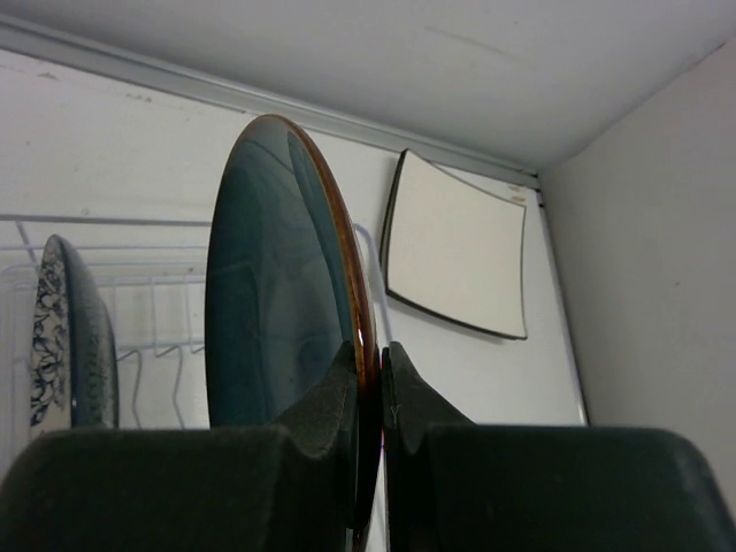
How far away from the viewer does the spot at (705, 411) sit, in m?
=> 0.570 m.
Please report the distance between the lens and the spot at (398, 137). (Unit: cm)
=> 66.6 cm.
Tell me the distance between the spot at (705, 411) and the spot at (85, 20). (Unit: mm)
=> 858 mm.
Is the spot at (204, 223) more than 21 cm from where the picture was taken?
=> Yes.
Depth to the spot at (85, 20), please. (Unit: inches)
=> 18.7 in.
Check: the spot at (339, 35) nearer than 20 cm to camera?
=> No.
